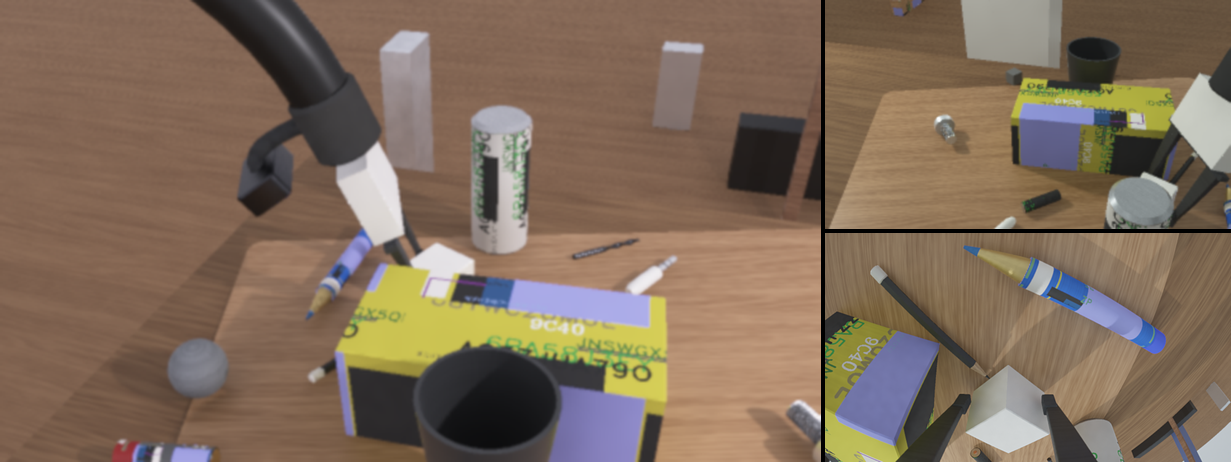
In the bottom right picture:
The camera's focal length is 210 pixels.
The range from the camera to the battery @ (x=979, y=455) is 21 centimeters.
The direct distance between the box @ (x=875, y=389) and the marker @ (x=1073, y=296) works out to 12 centimeters.
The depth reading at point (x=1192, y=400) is 165 centimeters.
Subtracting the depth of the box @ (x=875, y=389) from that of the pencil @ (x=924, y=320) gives 3 centimeters.
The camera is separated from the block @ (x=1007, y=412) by 12 centimeters.
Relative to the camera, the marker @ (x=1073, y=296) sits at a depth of 11 centimeters.
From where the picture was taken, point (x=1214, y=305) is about 13 centimeters away.
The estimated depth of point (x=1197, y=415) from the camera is 187 centimeters.
